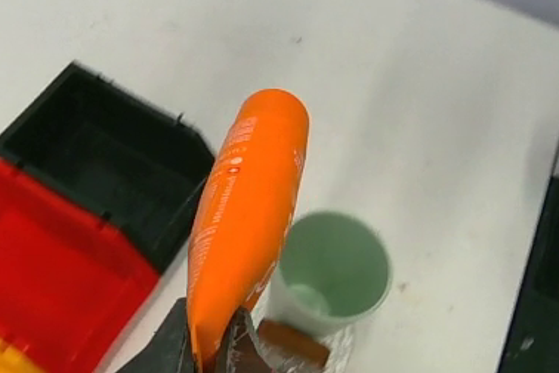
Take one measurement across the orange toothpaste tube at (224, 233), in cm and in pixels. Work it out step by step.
Actual span ≈ 2.4 cm
Opposite edges: (194, 223), (279, 251)
Apparent span = sqrt((279 - 194)^2 + (251 - 223)^2) = 89 px
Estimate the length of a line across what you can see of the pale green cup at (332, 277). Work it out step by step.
Actual span ≈ 9.4 cm
Opposite edges: (311, 335), (354, 219)
Apparent span = sqrt((354 - 311)^2 + (335 - 219)^2) = 124 px
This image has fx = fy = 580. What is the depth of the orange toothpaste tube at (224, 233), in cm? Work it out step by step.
Depth = focal length * actual span / apparent span = 580 * 2.4 / 89 = 15.6 cm
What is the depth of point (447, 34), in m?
0.698
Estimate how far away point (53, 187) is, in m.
0.486
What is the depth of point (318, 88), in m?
0.650
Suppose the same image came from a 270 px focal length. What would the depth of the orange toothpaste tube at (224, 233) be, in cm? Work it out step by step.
Depth = focal length * actual span / apparent span = 270 * 2.4 / 89 = 7.3 cm
